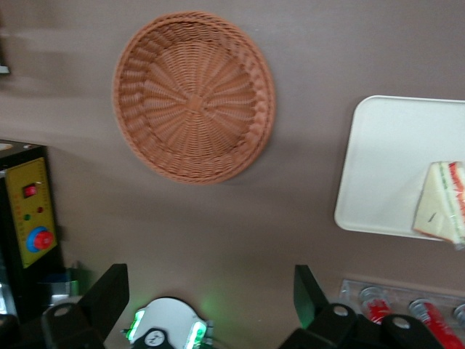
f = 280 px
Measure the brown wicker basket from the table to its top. about 6.0cm
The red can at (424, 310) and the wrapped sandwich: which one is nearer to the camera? the wrapped sandwich
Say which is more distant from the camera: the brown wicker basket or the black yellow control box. the black yellow control box
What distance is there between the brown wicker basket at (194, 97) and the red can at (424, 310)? about 63.7cm
